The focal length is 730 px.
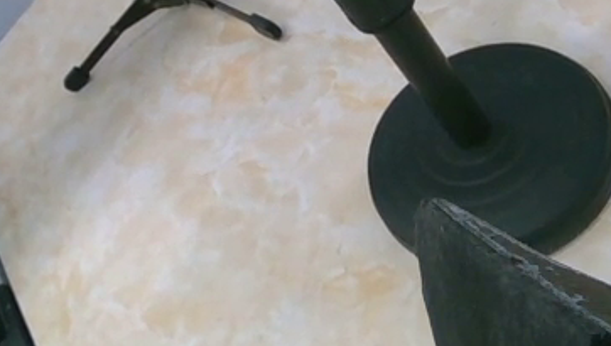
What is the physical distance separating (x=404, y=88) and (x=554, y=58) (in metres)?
0.070

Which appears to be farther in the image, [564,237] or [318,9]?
[318,9]

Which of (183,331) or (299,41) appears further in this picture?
(299,41)

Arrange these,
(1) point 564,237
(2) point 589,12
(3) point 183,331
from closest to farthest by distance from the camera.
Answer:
(1) point 564,237 < (2) point 589,12 < (3) point 183,331

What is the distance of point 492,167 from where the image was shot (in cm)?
32.0

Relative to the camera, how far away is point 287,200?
400mm

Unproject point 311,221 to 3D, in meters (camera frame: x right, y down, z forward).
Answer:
(0.002, 0.025, 0.384)

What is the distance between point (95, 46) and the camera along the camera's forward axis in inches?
23.86

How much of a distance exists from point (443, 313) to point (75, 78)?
49.3 centimetres

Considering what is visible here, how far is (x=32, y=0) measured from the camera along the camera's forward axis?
2.553ft

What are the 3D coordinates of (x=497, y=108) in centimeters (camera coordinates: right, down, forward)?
(8.3, -2.9, 33.3)

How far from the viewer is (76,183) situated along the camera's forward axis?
0.522 m

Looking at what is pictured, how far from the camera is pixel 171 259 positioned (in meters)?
0.429

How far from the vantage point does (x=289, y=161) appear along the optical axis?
41.4 cm

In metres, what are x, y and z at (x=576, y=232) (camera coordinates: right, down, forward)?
(0.105, 0.022, 0.303)

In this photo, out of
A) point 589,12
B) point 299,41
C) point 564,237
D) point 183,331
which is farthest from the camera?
point 299,41

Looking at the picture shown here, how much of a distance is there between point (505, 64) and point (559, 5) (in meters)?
0.048

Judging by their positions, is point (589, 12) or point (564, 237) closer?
point (564, 237)

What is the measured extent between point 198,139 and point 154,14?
0.523ft

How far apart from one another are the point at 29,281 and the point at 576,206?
1.190 ft

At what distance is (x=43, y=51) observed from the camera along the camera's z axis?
65.9 centimetres

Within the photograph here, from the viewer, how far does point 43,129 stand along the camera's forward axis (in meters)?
0.589

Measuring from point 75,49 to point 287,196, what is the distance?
1.045 ft
